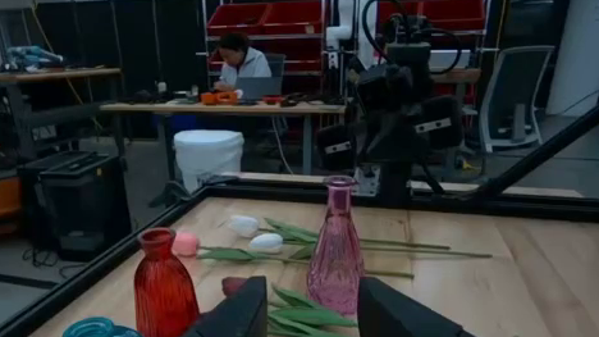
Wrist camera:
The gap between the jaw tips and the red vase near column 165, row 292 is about 12.6 in.
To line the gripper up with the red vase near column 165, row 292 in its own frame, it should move 4.8 in to the left and 5.6 in down.
